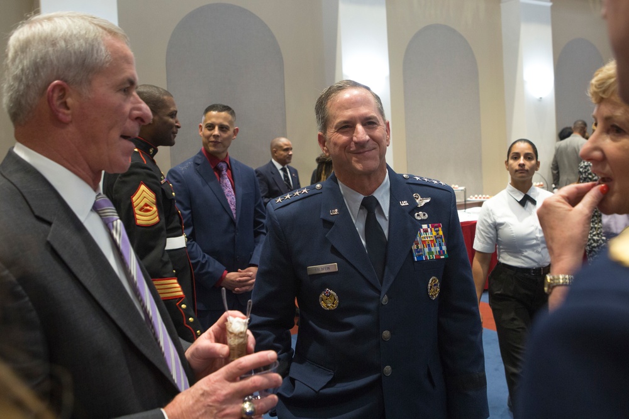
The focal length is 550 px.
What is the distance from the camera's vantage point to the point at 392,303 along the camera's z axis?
1.72 m

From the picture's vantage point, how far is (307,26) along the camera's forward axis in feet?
27.7

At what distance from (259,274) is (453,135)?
8496mm

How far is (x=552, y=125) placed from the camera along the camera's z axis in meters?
9.98

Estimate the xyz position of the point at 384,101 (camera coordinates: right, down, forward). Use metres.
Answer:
(1.03, -1.59, 8.08)

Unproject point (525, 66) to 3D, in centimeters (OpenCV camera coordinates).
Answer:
(371, -251, 967)

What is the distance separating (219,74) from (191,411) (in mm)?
7364

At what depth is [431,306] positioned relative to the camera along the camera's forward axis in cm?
179

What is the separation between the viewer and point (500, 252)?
3455 millimetres

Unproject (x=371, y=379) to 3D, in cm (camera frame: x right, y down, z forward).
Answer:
(18, 53, 170)

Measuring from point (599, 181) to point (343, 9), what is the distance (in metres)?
6.86

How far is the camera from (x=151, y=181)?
249 cm

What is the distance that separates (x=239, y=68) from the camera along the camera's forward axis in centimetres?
809

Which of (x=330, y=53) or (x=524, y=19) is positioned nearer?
(x=330, y=53)

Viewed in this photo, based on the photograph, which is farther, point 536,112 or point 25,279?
point 536,112

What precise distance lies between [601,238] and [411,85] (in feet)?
24.8

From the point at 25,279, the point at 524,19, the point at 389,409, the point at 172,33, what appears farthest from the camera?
the point at 524,19

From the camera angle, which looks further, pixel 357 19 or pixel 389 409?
pixel 357 19

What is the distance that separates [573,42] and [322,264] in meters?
11.3

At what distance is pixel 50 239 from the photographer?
98 cm

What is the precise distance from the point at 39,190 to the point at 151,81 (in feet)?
22.1

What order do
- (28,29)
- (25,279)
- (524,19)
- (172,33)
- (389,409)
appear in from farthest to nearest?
(524,19), (172,33), (389,409), (28,29), (25,279)

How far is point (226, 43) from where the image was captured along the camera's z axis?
797cm
